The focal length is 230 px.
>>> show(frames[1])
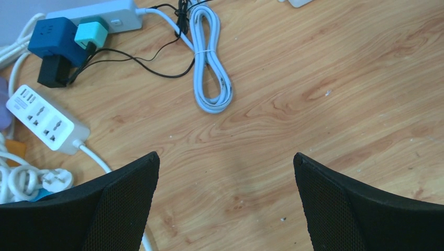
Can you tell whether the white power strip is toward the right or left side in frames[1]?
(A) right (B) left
B
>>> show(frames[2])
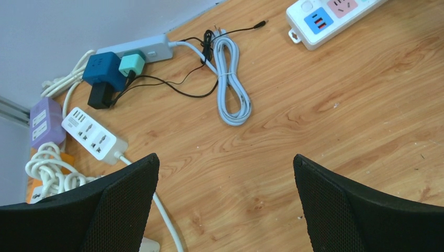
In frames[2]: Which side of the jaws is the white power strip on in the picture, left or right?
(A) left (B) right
B
